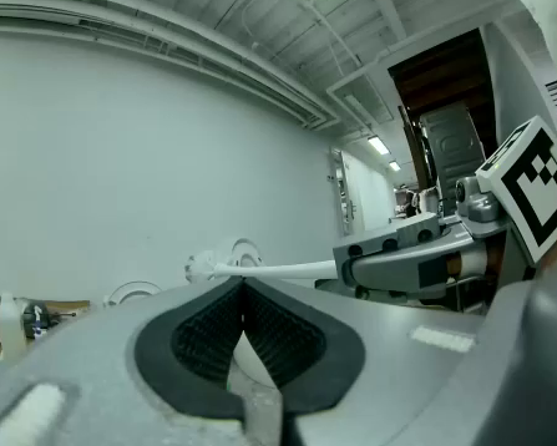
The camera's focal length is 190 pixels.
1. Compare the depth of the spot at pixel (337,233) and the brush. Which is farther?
spot at pixel (337,233)
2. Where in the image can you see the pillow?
pillow not visible
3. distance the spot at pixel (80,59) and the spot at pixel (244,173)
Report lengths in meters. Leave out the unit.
1.71
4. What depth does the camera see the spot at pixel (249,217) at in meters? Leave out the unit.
1.68
